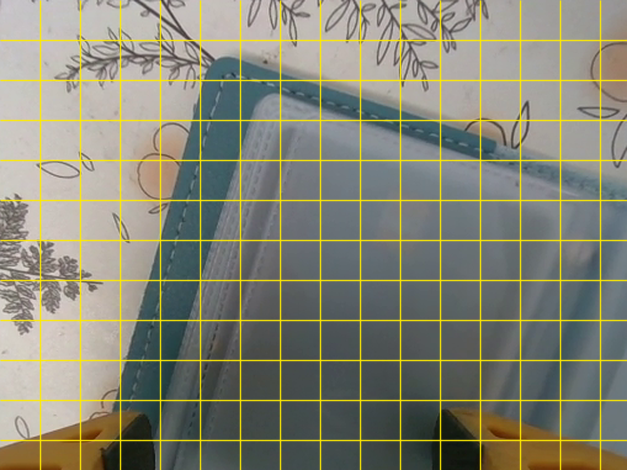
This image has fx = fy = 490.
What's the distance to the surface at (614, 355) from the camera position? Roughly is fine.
Roughly 98 mm.
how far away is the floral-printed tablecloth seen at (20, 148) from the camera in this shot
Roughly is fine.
Roughly 101 mm.
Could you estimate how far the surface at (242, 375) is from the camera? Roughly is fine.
Roughly 100 mm.
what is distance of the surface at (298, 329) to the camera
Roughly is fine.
Roughly 99 mm.
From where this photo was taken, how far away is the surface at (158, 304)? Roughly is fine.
Roughly 103 mm.
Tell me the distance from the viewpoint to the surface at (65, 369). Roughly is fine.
Roughly 106 mm.
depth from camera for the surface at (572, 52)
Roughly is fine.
Roughly 99 mm.
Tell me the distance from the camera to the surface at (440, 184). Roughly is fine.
Roughly 98 mm.
